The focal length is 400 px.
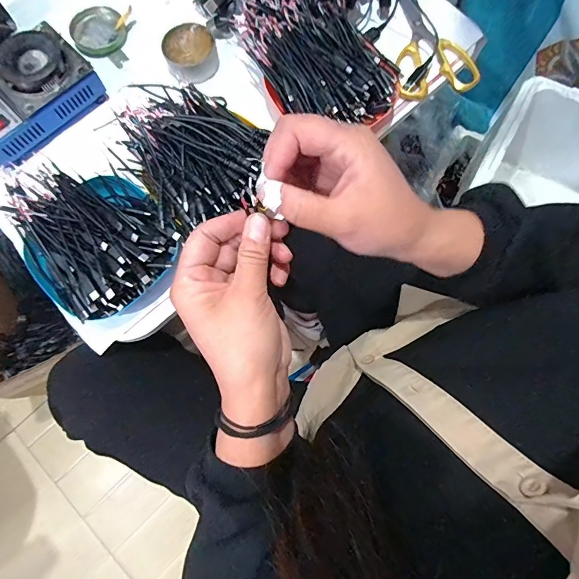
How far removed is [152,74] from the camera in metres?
0.49

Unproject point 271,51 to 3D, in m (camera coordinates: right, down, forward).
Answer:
(-0.019, -0.257, 0.432)

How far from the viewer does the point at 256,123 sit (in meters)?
0.49

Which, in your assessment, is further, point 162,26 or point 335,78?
point 162,26

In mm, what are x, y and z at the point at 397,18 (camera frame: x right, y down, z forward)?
(140, -351, 518)

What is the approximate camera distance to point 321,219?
24.6cm

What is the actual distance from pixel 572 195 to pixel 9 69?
0.99 metres

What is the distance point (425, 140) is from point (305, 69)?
1.609 feet

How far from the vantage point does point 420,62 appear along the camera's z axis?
1.619 ft

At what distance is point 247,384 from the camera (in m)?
0.25

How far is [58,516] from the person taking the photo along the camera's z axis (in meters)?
0.83

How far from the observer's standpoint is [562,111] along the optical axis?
26.53 inches

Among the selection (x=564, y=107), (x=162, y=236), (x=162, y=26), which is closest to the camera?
(x=162, y=236)

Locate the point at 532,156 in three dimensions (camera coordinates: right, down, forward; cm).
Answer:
(49.4, -27.0, 81.3)

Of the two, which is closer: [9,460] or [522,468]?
[522,468]

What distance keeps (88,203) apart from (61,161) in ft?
0.23

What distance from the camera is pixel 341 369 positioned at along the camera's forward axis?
0.39 metres

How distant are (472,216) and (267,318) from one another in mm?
170

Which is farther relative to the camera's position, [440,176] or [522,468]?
[440,176]

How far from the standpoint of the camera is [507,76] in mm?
818

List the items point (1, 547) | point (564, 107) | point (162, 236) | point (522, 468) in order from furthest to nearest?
point (1, 547)
point (564, 107)
point (162, 236)
point (522, 468)

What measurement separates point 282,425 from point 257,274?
112mm

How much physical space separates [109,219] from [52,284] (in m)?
0.09
